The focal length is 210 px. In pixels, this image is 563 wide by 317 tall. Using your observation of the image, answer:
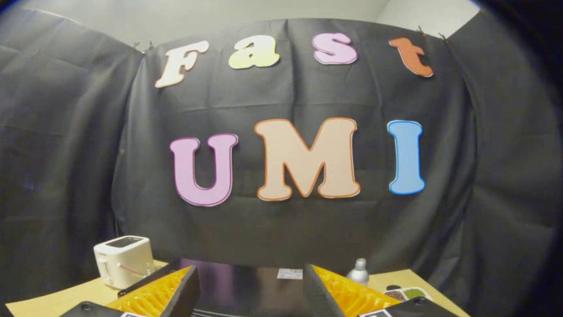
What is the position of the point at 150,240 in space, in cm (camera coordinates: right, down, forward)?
(-58.5, 41.0, 76.8)

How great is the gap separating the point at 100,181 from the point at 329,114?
105.6cm

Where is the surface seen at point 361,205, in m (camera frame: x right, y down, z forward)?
(0.282, 0.180, 0.696)

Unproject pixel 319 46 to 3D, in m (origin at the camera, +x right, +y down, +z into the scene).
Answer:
(0.183, -0.570, 0.818)

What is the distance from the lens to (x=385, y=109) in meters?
0.733

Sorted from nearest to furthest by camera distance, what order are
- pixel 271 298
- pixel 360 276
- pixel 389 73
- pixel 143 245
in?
pixel 271 298
pixel 360 276
pixel 143 245
pixel 389 73

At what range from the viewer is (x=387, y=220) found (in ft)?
2.235

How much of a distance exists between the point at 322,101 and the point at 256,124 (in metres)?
0.261

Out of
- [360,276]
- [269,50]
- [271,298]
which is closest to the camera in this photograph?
[271,298]

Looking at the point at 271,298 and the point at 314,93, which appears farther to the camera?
the point at 314,93

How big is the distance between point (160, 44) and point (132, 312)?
4.779 feet

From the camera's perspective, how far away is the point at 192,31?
38.12 inches

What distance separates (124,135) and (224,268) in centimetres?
95.0

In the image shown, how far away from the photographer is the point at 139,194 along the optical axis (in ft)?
2.653

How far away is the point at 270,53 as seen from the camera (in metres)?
0.836

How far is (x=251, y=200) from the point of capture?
28.67 inches

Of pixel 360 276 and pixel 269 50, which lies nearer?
pixel 360 276

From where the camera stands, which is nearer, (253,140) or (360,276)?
(360,276)

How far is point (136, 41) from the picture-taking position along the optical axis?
0.946 meters

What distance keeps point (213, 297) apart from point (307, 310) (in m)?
0.154

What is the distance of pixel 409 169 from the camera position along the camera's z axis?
69.4cm

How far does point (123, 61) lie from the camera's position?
0.865 meters

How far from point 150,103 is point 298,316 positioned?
3.638 feet
